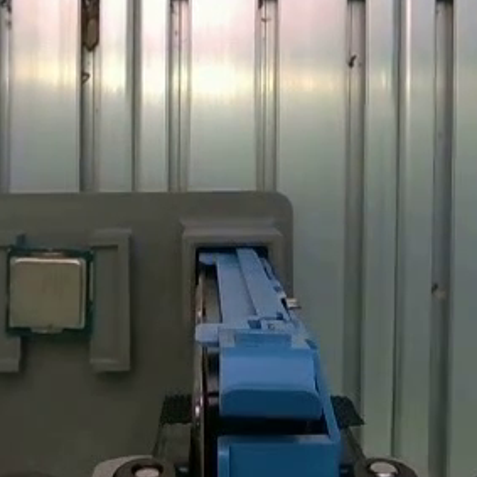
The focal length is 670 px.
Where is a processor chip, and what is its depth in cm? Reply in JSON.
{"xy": [48, 294], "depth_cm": 28.1}
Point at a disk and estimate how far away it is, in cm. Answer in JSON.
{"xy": [255, 369], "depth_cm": 12.5}
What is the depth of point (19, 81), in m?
0.302
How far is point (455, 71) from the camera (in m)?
0.303
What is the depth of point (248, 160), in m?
0.302
